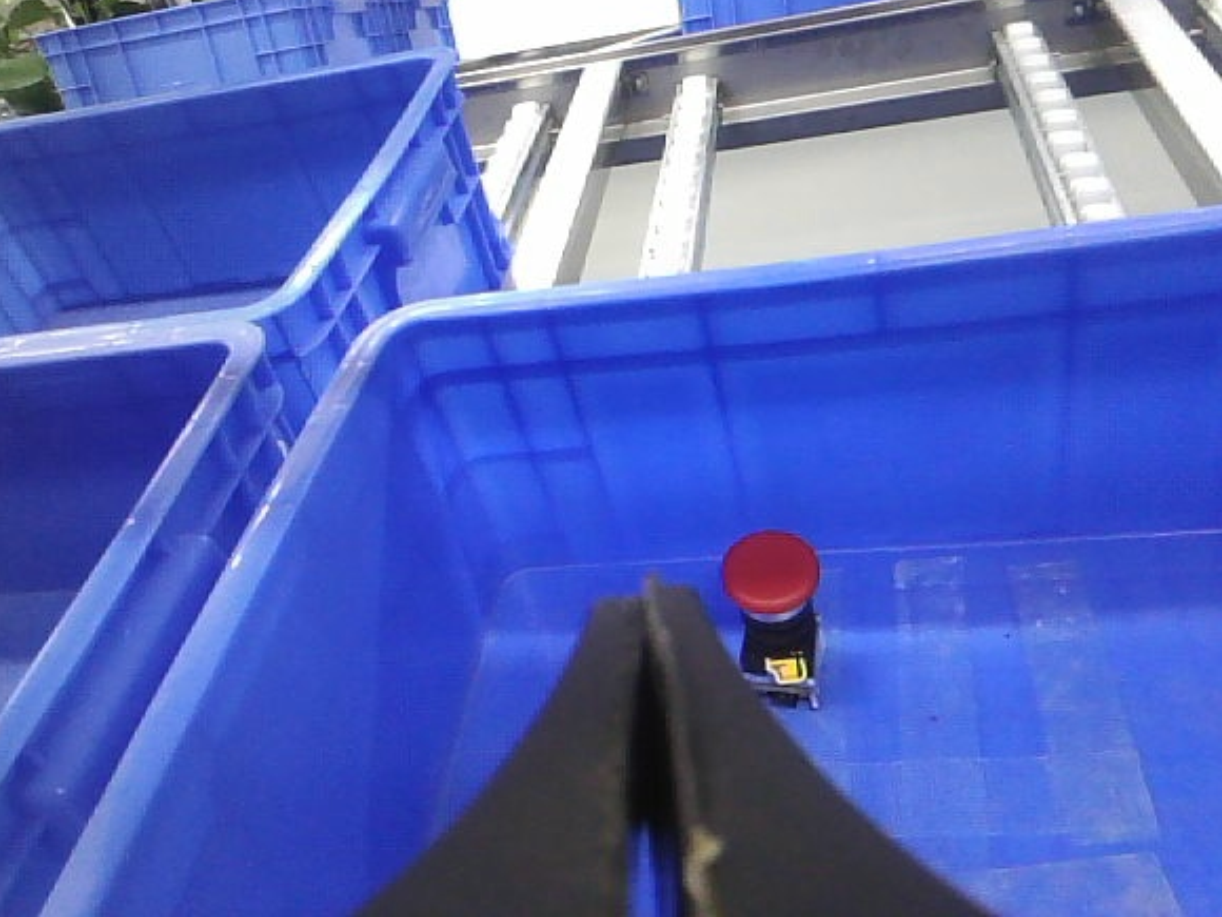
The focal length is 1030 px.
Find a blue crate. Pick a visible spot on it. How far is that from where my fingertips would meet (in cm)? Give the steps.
Where the fingertips would meet: at (652, 672), depth ≈ 11.7 cm
Blue crate: at (291, 30), depth ≈ 147.0 cm
Ahead = object depth − fingertip depth = 147.0 − 11.7 = 135.3 cm
Right of the fingertips ≈ -47.2 cm
Down from the fingertips ≈ -53.3 cm
Total distance = √(ahead² + right² + down²) = √(135.3² + (-47.2)² + (-53.3)²) = 152.9 cm
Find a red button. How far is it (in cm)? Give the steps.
Pixel: (770, 568)
Edge pixels: (723, 572), (818, 572)
Size in pixels = 818 − 723 = 95 px
Actual size ≈ 3.6 cm
Depth = focal length × actual size ÷ size in pixels = 1030 × 3.6 ÷ 95 = 39.0 cm
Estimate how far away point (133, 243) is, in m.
0.839
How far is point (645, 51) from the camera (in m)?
1.050
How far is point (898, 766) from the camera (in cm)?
41.5
